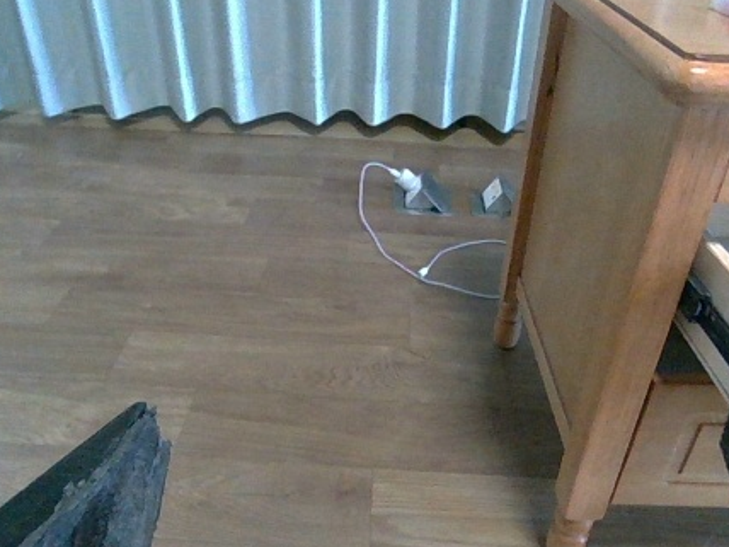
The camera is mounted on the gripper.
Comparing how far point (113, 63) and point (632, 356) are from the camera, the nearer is point (632, 356).
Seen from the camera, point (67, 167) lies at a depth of 5.1 ft.
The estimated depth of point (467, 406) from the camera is 3.0 ft.
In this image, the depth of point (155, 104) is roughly 5.8 ft.
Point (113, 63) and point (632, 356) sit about 5.0 ft from each other.
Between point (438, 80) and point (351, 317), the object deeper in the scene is point (438, 80).
